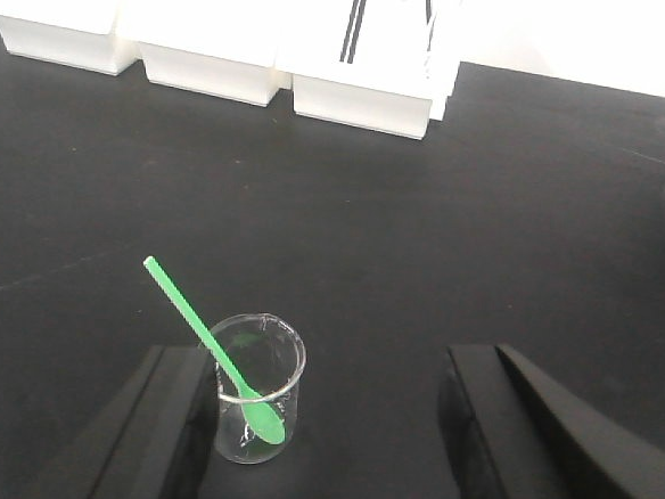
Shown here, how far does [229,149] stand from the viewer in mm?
493

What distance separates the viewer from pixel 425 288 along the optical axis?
38.4 cm

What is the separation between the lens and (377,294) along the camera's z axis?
377mm

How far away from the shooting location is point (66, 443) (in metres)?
0.282

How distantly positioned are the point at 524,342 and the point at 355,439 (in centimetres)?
13.0

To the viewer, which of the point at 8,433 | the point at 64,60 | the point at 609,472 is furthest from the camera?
the point at 64,60

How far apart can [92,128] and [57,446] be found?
1.013 ft

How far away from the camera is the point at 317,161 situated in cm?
49.1

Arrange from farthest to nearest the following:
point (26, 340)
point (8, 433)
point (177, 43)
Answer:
point (177, 43) → point (26, 340) → point (8, 433)

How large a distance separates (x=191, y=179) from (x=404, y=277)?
193 mm

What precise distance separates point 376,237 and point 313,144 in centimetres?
13.6

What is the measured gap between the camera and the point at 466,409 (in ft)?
0.318

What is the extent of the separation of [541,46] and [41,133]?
54.1 centimetres

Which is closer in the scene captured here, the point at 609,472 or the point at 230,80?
the point at 609,472

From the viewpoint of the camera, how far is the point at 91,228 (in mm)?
401

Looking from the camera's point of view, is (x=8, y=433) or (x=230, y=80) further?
(x=230, y=80)

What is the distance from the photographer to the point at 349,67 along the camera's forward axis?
19.34 inches

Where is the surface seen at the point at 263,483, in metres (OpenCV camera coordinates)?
(-0.033, 0.113, 0.275)

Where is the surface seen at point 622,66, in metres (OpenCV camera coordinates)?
(0.333, -0.211, 0.647)

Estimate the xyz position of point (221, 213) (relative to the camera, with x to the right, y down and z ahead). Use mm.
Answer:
(-84, -27, 426)

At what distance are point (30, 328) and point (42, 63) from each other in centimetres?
36.6

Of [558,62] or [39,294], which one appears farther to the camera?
[558,62]

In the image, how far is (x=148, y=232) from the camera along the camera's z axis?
1.323ft
